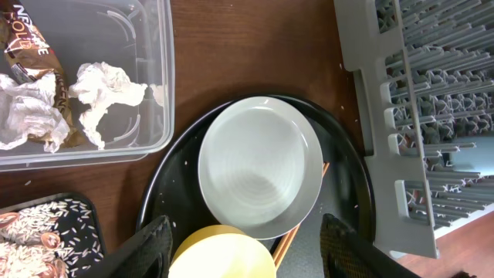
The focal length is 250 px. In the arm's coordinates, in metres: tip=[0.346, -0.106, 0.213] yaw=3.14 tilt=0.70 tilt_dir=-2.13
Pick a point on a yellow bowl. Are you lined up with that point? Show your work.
Yellow bowl: pixel (218, 253)
Spot straight below the gripper: (169, 188)
Offset right in the picture ≈ 0.048 m
Offset up in the picture ≈ -0.067 m
Picture right, in the arm's axes = (cos(yaw), sin(yaw)) = (cos(3.14), sin(3.14)) = (-1.000, 0.002)
Picture up, in the arm's axes = (-sin(yaw), cos(yaw)) = (-0.002, -1.000)
Move = offset right × picture right + offset up × picture up = 0.048 × (-1.000, 0.002) + (-0.067) × (-0.002, -1.000) = (-0.048, 0.067) m
New position = tip + move = (0.346, -0.106) + (-0.048, 0.067) = (0.298, -0.039) m
Length of the move = √((-0.048)² + 0.067²) = 0.082 m
Lined up (within 0.02 m)? 0.082 ≥ 0.02, so no
